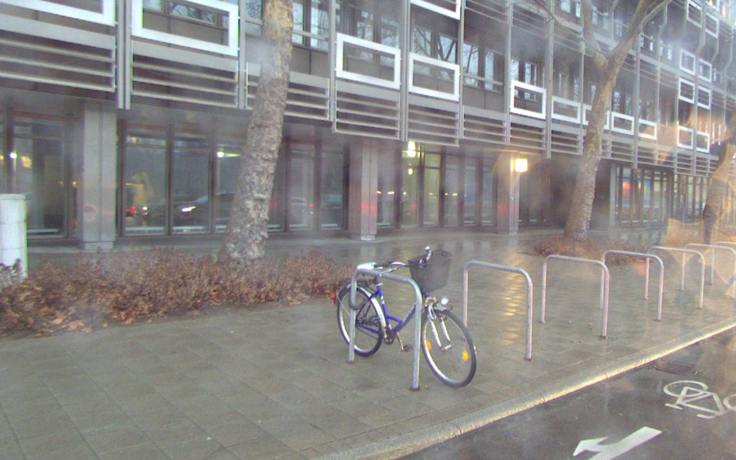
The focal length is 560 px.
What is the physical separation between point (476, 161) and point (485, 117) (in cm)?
686

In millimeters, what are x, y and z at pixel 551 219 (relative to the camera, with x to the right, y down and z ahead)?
(9580, -541, 28493)

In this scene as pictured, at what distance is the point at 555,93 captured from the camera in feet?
80.6

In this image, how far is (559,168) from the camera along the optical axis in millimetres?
28168

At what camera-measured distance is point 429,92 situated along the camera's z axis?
16457 mm

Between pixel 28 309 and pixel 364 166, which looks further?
pixel 364 166

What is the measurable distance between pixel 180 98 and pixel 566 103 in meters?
17.5

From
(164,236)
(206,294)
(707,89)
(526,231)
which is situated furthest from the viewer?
(707,89)

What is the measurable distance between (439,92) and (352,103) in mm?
2725

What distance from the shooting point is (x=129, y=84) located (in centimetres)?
1194

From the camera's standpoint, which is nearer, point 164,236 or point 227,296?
point 227,296

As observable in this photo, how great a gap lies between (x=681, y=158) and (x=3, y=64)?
29.9m

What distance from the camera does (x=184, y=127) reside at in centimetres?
1628

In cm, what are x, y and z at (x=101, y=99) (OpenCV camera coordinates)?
(-571, -270, 1234)

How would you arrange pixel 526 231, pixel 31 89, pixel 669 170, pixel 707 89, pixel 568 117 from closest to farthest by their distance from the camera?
pixel 31 89 < pixel 568 117 < pixel 526 231 < pixel 669 170 < pixel 707 89

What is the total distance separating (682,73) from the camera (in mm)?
28319

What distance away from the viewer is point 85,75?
38.3 ft

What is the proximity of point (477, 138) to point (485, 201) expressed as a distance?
33.5 ft

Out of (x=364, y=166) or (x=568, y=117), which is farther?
(x=568, y=117)

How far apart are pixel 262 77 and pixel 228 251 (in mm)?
2620

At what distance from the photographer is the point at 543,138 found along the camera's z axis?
66.5 feet

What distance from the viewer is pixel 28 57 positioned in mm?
11060

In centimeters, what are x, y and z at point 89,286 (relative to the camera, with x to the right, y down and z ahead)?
(-303, 59, 634)
